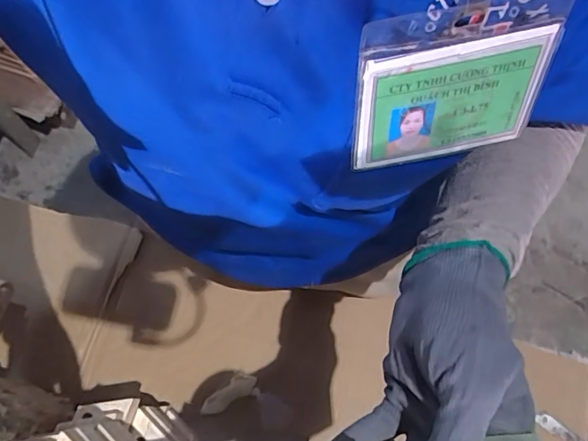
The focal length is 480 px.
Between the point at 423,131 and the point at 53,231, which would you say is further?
the point at 53,231

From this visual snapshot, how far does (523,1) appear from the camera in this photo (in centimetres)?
21.9

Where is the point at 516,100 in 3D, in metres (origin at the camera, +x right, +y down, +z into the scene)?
(0.118, -0.063, 0.255)

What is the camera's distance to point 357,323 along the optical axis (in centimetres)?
57.3

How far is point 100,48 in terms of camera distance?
236 mm

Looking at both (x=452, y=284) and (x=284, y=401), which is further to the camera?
(x=284, y=401)

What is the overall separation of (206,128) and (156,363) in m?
0.379

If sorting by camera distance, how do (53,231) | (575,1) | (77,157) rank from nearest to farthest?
(575,1)
(53,231)
(77,157)

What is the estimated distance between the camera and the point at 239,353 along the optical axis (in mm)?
563

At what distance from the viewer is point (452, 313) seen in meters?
0.240

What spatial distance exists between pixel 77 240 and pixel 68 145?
1021 millimetres

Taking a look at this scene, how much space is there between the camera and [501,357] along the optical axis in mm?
229

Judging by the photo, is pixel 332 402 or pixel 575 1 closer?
pixel 575 1

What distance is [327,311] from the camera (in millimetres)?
580

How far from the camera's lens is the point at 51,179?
143.7 cm

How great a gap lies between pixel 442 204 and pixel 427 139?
0.281ft

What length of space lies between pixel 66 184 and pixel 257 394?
3.688ft

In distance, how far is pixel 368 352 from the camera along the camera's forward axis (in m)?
0.560

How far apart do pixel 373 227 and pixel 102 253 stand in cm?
36.4

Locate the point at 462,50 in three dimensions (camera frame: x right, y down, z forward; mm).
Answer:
(78, -78, 223)

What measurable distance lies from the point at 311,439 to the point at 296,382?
0.063m

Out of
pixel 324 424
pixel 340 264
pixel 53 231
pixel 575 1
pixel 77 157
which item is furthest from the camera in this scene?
pixel 77 157

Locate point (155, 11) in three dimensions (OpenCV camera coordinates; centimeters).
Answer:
(-6.4, -9.6, 22.7)
